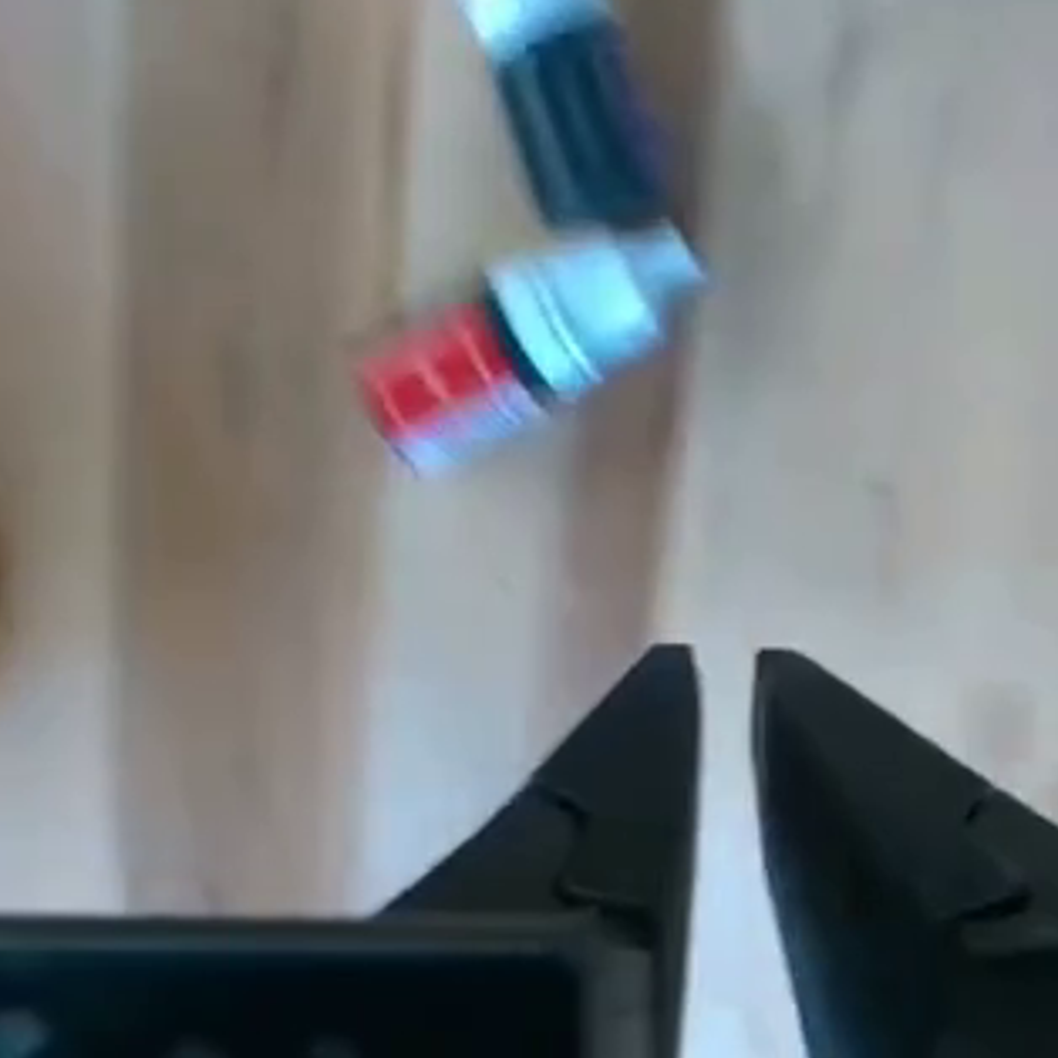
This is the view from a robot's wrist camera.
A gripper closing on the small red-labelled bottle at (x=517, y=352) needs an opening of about 2.0 cm.
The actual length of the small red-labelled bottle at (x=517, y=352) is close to 4.7 cm.
